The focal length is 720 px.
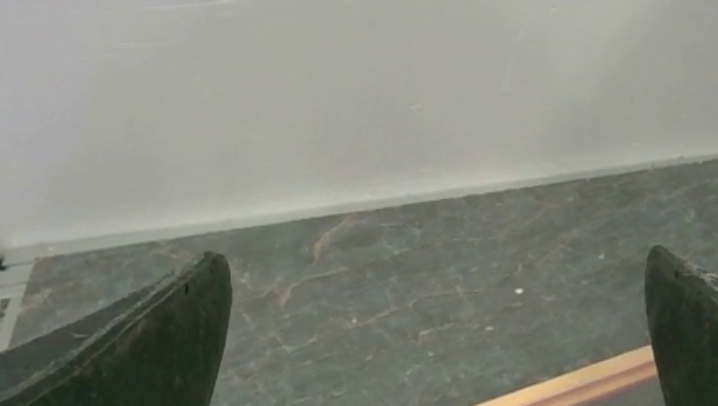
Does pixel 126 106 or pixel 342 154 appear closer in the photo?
pixel 126 106

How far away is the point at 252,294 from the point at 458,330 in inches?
7.83

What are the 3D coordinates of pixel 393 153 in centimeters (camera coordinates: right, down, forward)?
(3.9, -5.4, 77.6)

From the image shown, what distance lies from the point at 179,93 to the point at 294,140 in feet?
0.40

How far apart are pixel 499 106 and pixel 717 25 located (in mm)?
251

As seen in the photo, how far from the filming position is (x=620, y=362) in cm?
59.7

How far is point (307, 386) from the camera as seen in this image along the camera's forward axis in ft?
2.00

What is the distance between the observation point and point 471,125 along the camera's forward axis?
2.511ft

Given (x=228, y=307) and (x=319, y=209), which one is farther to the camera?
(x=319, y=209)

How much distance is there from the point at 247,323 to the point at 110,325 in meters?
0.57

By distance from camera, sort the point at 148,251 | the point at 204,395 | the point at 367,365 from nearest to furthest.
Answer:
the point at 204,395, the point at 367,365, the point at 148,251

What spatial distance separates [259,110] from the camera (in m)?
0.72

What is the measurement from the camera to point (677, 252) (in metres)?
0.69

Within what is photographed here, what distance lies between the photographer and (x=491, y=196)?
0.78 meters

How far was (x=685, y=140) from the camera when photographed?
812mm

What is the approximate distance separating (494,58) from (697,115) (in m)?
0.27

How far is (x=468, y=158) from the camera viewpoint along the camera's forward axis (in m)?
0.79

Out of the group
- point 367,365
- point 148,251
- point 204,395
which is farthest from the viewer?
point 148,251

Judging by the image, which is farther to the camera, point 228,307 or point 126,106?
point 126,106

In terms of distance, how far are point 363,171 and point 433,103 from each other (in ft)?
0.36

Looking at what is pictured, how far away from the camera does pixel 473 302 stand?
66.4 cm

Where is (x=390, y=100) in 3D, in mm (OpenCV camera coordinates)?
(34, -106, 735)

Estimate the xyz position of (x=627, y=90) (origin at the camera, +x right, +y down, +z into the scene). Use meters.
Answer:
(0.297, -0.125, 0.761)
